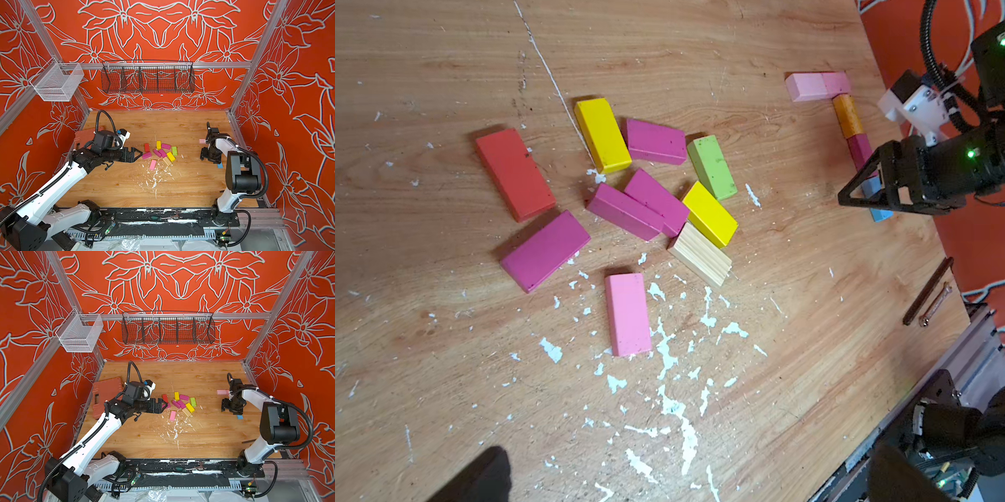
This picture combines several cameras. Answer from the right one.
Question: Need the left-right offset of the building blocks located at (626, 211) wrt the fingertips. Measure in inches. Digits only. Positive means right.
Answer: -2.0

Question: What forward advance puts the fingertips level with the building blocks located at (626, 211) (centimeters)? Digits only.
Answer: 21.1

